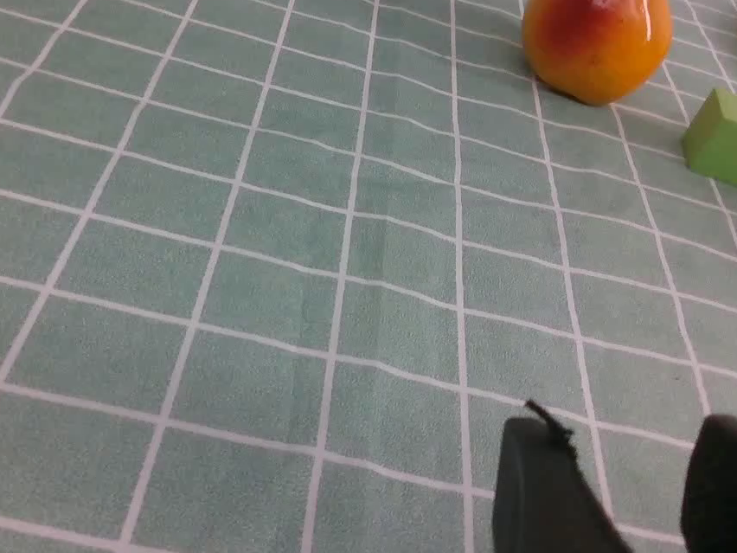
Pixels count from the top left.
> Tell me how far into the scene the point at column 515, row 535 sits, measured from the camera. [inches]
The point at column 515, row 535 sits about 3.9 inches away.
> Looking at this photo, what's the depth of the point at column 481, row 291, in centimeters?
The depth is 31.4 centimeters.
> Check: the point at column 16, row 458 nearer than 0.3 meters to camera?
Yes
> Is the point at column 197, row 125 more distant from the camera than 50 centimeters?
No
